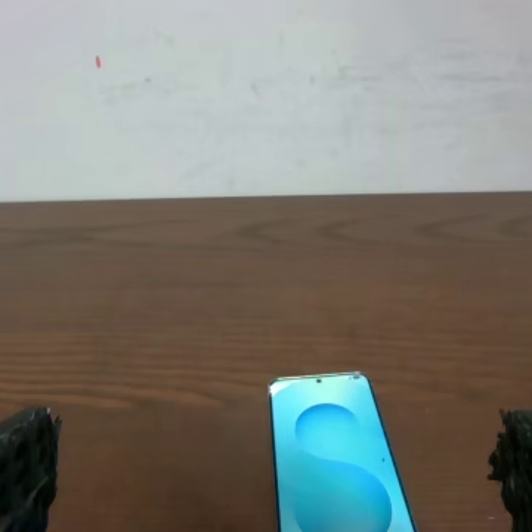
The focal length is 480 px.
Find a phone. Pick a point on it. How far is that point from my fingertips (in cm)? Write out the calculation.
Where the fingertips would meet: at (270, 436), depth ≈ 9.5 cm
Phone: at (339, 486), depth ≈ 25.8 cm
Forward = object depth − fingertip depth = 25.8 − 9.5 = 16.3 cm
Right of the fingertips ≈ 3.5 cm
Down from the fingertips ≈ 8.5 cm
Straight-line distance = √(forward² + right² + down²) = √(16.3² + 3.5² + 8.5²) = 18.7 cm
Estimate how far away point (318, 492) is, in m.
0.26
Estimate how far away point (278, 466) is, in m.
0.27
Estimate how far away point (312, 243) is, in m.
0.51
